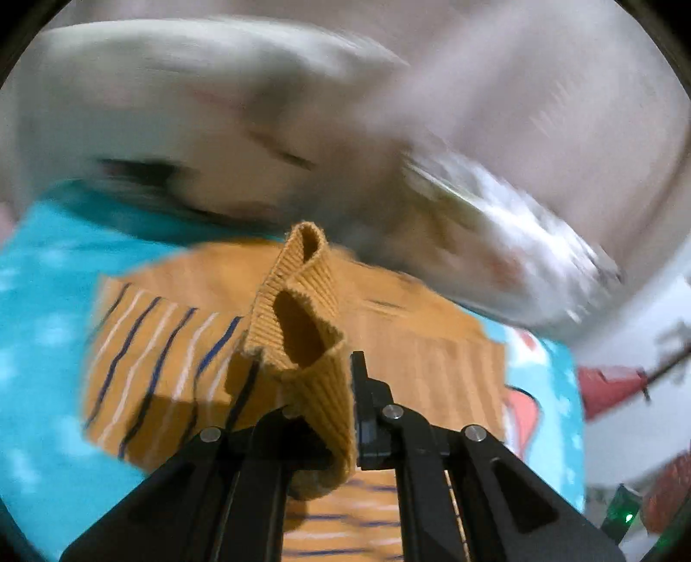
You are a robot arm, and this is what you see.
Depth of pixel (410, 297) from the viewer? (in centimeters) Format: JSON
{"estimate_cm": 32.8}
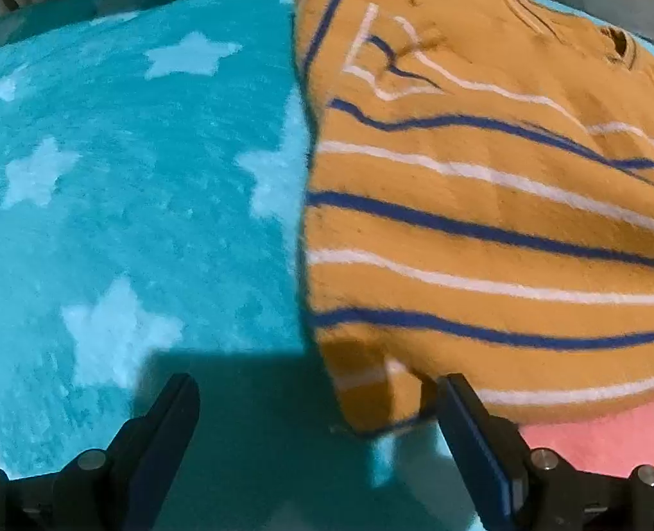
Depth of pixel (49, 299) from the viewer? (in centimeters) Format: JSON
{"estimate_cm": 14.8}
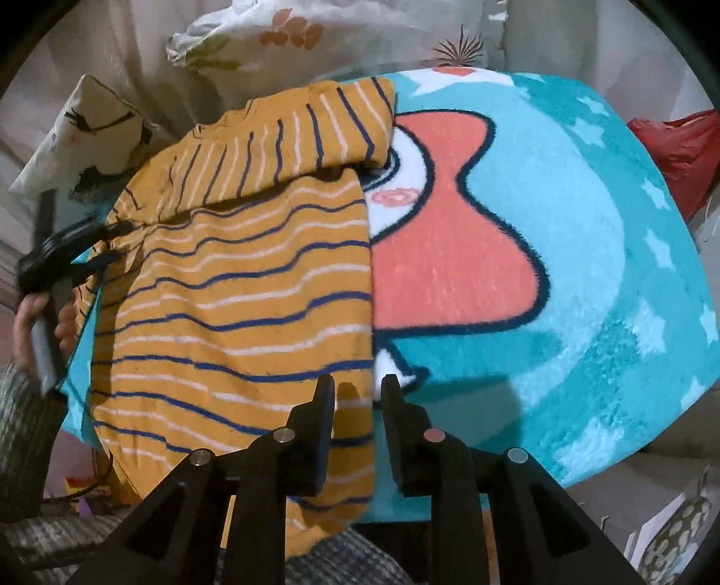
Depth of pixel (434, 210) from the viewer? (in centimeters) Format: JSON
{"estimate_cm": 20.2}
